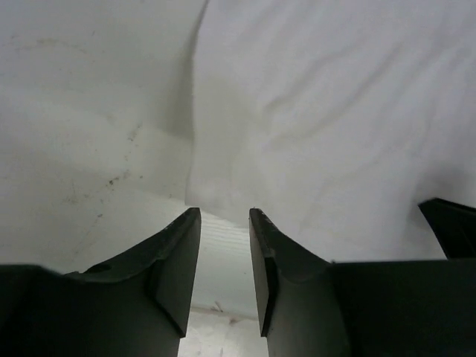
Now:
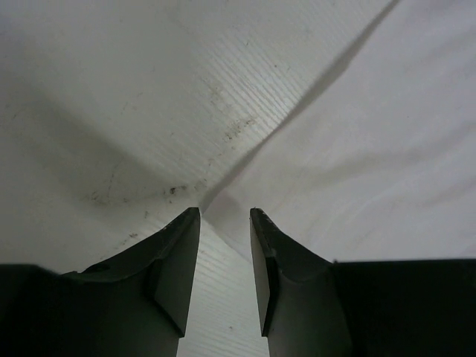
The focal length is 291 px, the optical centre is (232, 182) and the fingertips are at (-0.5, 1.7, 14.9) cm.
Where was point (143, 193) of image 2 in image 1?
[95, 188]
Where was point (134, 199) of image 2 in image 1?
[91, 194]
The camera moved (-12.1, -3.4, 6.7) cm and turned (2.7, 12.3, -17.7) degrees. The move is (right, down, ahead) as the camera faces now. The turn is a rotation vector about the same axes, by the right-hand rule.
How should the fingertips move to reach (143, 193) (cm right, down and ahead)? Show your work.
Match in image 1: (95, 188)
Lens distortion: small
Without the rotation = (95, 188) rotated by (-2.7, -12.3, 17.7) degrees = (13, 145)
Parallax in x = 13 - 143 = -130 px
Pixels from centre = 13 - 232 = -219 px
Depth = (focal length × move right - pixels from centre × move ahead) / parallax = (291 × (-12.1) - (-219) × 6.7) / (-130) = (-3521.1 - (-1467.3)) / (-130) = -2053.8 / (-130) = 15.8 cm
Right of the camera = (x - centre x) × depth / focal length = (143 - 232) × 15.8 / 291 = -4.8 cm
Down from the camera = (y - centre y) × depth / focal length = (193 - 182) × 15.8 / 291 = 0.6 cm
Offset = (right, down, depth) - fingertips = (-4.8, 0.6, 15.8) - (-0.5, 1.7, 14.9) = (-4.3, -1.1, 0.9) cm
Between the fingers? maybe
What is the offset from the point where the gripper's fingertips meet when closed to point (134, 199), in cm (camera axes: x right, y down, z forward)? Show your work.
Match in image 1: (91, 194)
Lens distortion: small
Without the rotation = (91, 194) rotated by (-2.7, -12.3, 17.7) degrees = (6, 150)
Parallax in x = 6 - 134 = -128 px
Pixels from centre = 6 - 232 = -226 px
Depth = (focal length × move right - pixels from centre × move ahead) / parallax = (291 × (-12.1) - (-226) × 6.7) / (-128) = (-3521.1 - (-1514.2)) / (-128) = -2006.9 / (-128) = 15.7 cm
Right of the camera = (x - centre x) × depth / focal length = (134 - 232) × 15.7 / 291 = -5.3 cm
Down from the camera = (y - centre y) × depth / focal length = (199 - 182) × 15.7 / 291 = 0.9 cm
Offset = (right, down, depth) - fingertips = (-5.3, 0.9, 15.7) - (-0.5, 1.7, 14.9) = (-4.8, -0.8, 0.8) cm
Between the fingers? maybe
